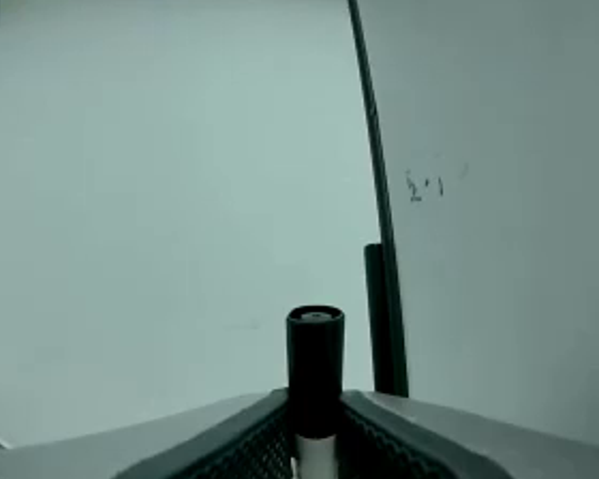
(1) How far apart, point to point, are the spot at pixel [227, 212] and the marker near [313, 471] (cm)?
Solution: 107.0 cm.
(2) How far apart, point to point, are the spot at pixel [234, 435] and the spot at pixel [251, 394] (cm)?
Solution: 109.7 cm.
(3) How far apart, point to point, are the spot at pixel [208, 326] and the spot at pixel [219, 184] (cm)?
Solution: 49.6 cm.
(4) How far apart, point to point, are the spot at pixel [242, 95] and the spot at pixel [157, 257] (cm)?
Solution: 70.4 cm.
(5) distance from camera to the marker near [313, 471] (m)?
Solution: 0.103 m.
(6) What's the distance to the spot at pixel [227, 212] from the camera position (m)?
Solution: 1.127 m.
